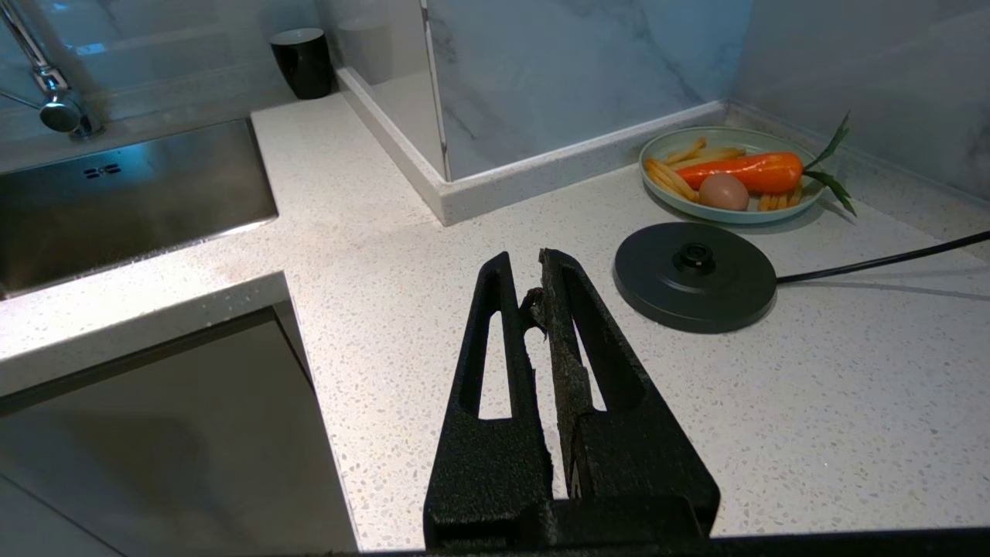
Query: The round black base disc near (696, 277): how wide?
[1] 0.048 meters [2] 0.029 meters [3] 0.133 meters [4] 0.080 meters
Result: [3]
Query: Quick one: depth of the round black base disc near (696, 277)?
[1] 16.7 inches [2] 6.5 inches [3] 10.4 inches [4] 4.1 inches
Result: [1]
